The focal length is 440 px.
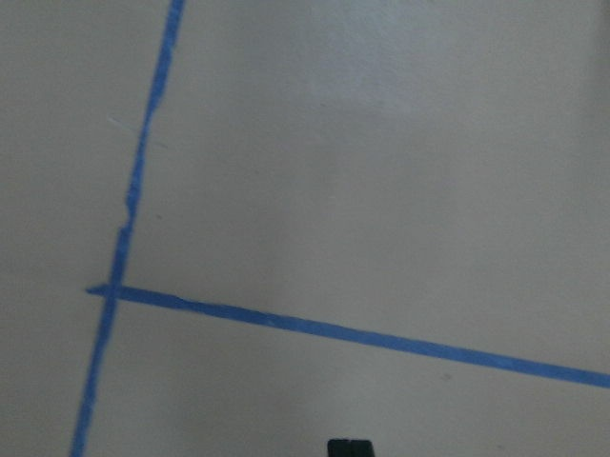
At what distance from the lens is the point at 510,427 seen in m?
0.314

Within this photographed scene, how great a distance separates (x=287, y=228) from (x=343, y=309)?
70 millimetres

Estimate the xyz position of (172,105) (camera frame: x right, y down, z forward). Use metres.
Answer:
(-0.093, -0.085, 0.307)

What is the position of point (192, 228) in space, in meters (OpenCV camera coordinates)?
(-0.080, 0.001, 0.308)

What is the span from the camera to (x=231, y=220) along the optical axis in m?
0.309

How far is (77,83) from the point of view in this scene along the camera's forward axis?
1.002 feet

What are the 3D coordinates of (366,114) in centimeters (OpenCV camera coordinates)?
(4.2, -7.9, 31.0)

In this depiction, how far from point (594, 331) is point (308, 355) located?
0.206m

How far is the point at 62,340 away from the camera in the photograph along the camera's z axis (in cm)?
30.6

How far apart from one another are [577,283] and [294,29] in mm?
270

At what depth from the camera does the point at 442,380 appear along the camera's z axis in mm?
313

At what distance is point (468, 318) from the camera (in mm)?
313

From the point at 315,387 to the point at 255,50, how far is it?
24.1 cm

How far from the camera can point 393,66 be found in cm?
31.0

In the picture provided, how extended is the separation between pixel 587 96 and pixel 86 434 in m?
0.427

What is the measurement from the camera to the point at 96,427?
30.7cm

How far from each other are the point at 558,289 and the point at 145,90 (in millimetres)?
324

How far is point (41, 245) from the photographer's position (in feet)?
1.003
